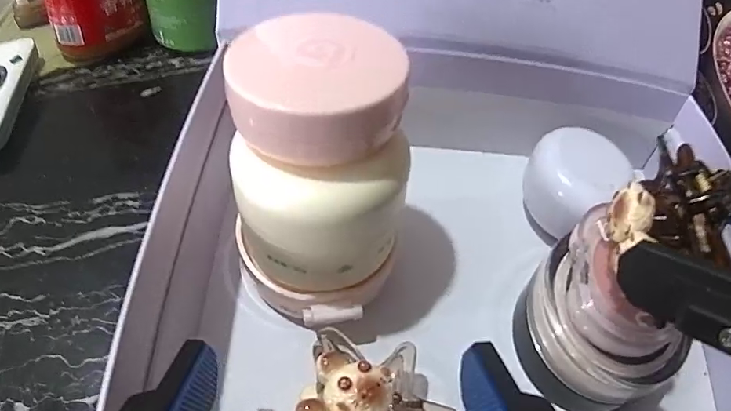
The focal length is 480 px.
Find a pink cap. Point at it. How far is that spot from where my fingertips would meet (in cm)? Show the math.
Where the fingertips would meet: pixel (339, 344), depth ≈ 13.1 cm
Pink cap: pixel (314, 85), depth ≈ 11.5 cm
Forward = object depth - fingertip depth = 11.5 - 13.1 = -1.6 cm
Right of the fingertips ≈ -0.6 cm
Down from the fingertips ≈ -6.7 cm
Total distance = √(forward² + right² + down²) = √((-1.6)² + (-0.6)² + (-6.7)²) = 6.9 cm
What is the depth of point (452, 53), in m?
0.185
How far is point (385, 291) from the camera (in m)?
0.181
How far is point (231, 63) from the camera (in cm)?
12.1
